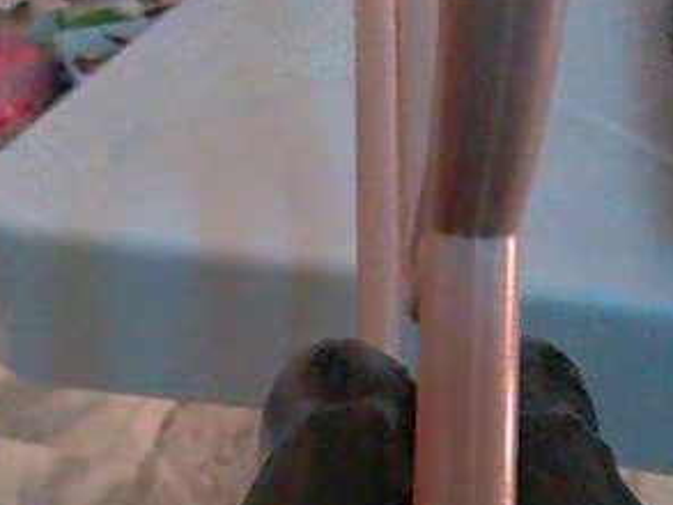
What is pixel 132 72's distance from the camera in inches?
10.76

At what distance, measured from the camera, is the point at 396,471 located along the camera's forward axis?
0.220 feet

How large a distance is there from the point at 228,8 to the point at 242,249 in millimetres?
157

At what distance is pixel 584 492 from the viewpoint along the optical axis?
0.207 ft

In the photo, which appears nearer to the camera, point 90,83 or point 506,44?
point 506,44

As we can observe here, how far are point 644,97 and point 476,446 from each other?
0.21m

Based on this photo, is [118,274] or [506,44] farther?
[118,274]

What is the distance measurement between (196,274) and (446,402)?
0.14 meters

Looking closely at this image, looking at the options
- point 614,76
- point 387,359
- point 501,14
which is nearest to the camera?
point 501,14

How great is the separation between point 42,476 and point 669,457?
41.84 inches

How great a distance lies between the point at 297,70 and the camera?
0.901 feet

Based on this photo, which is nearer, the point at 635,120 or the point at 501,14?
the point at 501,14

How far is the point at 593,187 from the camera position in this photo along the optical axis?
0.695 ft

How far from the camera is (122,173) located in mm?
220

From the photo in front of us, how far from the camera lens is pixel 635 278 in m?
0.18

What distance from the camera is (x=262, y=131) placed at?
0.781 feet

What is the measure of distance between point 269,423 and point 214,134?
166 mm

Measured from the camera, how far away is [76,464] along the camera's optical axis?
115.0 cm

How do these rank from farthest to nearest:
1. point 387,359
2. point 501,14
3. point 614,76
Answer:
point 614,76, point 387,359, point 501,14

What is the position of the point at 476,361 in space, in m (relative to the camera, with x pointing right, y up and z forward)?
(0.009, -0.007, 0.062)

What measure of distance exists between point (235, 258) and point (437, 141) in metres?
0.13

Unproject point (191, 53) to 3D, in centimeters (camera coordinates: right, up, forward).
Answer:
(-4.4, 5.9, 28.7)

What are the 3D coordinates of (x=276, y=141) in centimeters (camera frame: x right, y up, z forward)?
(-1.5, 2.7, 23.4)
